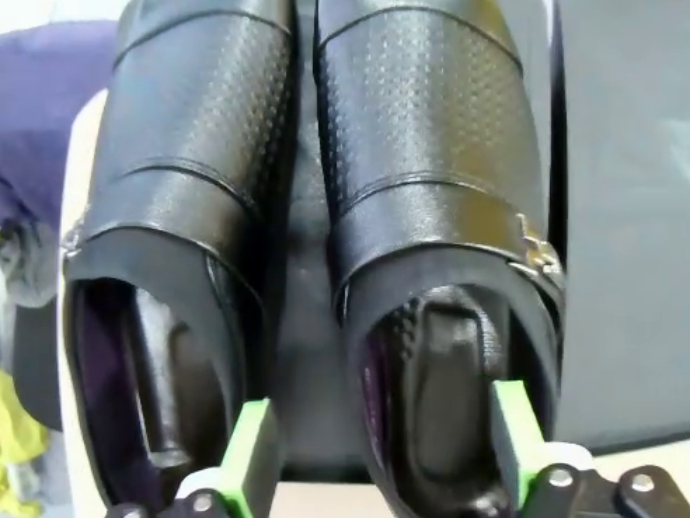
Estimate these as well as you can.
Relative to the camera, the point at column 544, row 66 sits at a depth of 21.5 cm.
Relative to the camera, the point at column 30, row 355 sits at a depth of 83.5 cm.
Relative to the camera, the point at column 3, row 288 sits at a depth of 127.0 cm.
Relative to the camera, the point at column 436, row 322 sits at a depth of 14.7 cm.
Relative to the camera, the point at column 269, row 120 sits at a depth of 18.3 cm.
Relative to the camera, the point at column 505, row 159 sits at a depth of 15.8 cm.
